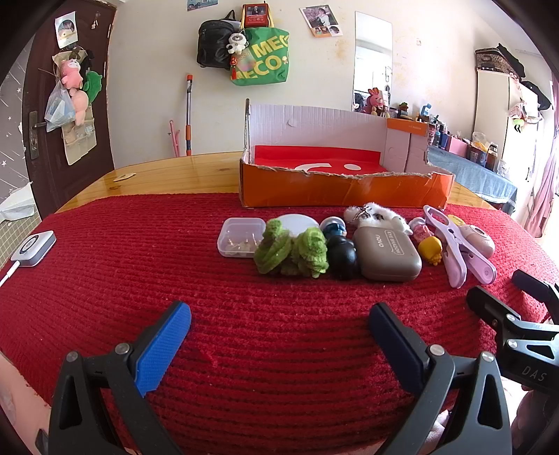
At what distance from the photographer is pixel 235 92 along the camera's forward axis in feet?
3.493

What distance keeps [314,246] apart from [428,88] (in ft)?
6.076

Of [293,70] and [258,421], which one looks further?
[293,70]

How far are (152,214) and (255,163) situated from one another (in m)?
0.208

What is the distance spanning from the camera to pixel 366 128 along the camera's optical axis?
357 millimetres

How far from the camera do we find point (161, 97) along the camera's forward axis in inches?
39.40

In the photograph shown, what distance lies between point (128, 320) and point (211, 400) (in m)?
0.071

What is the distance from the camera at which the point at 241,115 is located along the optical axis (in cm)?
115.7

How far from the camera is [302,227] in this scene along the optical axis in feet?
0.539

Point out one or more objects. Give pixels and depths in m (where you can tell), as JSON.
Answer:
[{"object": "grey-brown case", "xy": [388, 254], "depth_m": 0.127}, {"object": "red knitted cloth", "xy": [105, 280], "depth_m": 0.122}, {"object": "lilac clip", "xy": [454, 245], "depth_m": 0.138}, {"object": "clear plastic box", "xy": [239, 238]}, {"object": "orange cardboard box", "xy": [342, 191], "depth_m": 0.201}, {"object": "green knitted toy", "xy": [290, 250], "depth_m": 0.124}]

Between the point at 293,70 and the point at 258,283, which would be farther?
the point at 293,70

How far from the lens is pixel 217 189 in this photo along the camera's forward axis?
0.897ft

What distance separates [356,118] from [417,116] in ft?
4.345

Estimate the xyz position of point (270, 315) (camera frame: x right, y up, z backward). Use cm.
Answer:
(-0.5, -3.9, -11.2)

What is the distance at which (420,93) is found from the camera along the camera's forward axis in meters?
1.050

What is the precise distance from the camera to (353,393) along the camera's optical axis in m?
0.074

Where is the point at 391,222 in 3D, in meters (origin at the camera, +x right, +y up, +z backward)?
(0.095, 0.018, -0.164)
